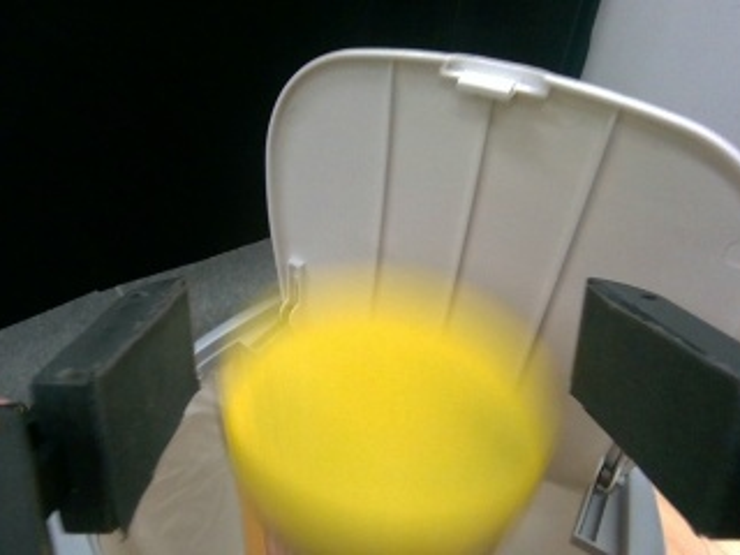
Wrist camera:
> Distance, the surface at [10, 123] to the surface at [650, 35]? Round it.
Approximately 154 cm
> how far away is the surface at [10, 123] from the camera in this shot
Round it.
Approximately 69 cm
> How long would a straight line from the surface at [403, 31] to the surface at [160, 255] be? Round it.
Approximately 67 cm
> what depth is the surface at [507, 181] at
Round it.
Approximately 16 cm
